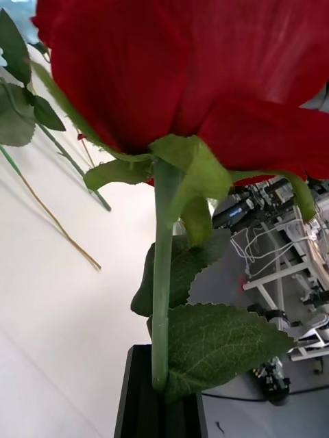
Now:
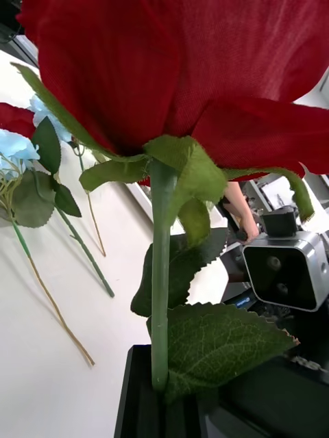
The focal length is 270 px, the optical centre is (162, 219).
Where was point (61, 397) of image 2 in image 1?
[76, 294]
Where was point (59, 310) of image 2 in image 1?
[61, 224]
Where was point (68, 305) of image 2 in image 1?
[68, 219]
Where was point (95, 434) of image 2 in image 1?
[110, 319]
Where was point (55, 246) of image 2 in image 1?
[45, 164]
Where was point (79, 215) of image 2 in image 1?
[63, 129]
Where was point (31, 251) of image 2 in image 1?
[21, 170]
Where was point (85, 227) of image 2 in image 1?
[71, 143]
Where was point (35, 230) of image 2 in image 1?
[21, 149]
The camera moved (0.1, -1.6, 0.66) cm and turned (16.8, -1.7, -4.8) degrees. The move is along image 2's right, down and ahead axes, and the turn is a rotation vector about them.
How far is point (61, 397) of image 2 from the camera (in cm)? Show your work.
In image 1: (76, 294)
Lens distortion: too large to triangulate
Depth: about 27.7 cm
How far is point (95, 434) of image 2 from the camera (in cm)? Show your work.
In image 1: (110, 319)
Lens distortion: too large to triangulate
Depth: about 28.6 cm
